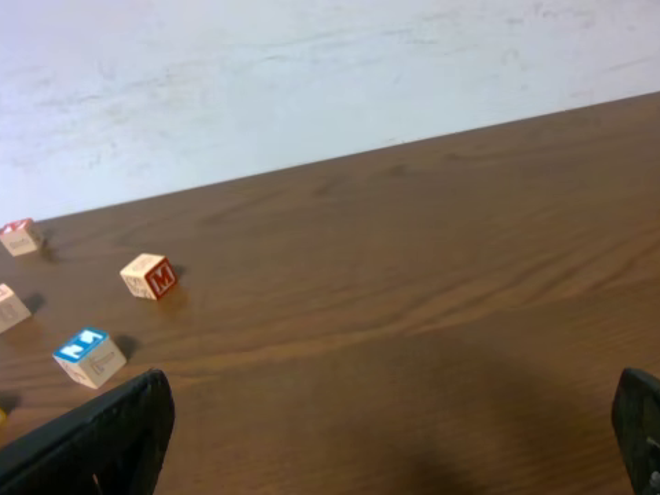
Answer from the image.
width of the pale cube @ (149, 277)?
Around 4.2 cm, I'd say.
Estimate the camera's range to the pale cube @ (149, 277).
40.0 cm, roughly.
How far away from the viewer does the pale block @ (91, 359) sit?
I'd say 32.3 cm.
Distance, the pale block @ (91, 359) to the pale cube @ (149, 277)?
Straight line: 9.4 cm.
